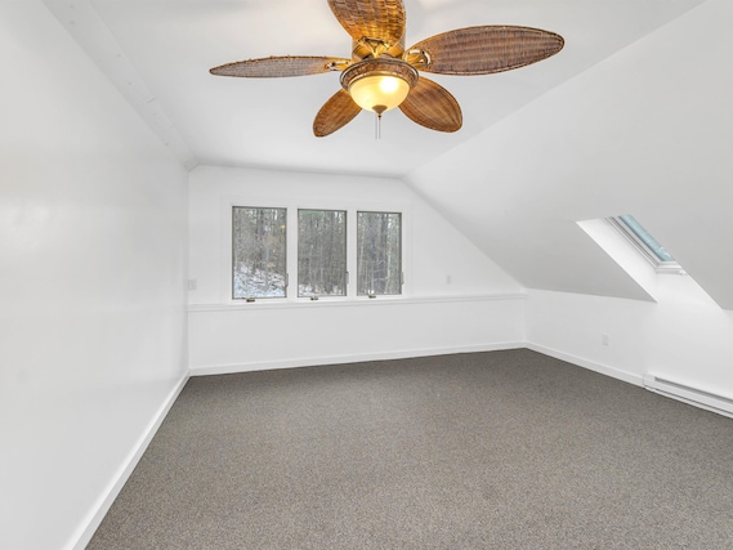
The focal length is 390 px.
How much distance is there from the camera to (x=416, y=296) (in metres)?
4.70

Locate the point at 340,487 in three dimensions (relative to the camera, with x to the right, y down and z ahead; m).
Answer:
(-0.14, 1.13, 2.04)

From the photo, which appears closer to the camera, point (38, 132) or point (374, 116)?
point (38, 132)

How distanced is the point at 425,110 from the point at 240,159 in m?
2.47

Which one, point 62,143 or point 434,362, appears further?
point 434,362

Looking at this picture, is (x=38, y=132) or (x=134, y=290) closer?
(x=38, y=132)

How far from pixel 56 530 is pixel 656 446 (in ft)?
10.4

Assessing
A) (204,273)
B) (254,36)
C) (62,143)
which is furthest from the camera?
(204,273)

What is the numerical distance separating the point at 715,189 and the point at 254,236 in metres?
3.77

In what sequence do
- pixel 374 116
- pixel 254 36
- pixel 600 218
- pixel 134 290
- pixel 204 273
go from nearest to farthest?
pixel 254 36
pixel 134 290
pixel 374 116
pixel 600 218
pixel 204 273

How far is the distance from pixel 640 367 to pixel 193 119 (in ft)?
14.5

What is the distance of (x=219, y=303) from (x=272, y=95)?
2.38 meters

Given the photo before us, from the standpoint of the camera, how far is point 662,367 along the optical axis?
3.51 meters

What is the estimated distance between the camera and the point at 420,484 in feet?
6.76

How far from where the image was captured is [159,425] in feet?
8.97

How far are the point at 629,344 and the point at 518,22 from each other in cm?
334

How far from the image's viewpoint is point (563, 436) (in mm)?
2613

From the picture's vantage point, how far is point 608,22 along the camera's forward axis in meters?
1.62

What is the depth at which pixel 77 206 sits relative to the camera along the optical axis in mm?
1578

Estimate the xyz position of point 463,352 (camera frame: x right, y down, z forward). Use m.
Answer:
(1.22, 0.98, 4.88)

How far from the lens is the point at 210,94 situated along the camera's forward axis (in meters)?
2.32

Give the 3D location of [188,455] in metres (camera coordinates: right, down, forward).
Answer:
(-1.10, 1.11, 2.37)

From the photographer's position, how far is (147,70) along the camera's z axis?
2.04 metres
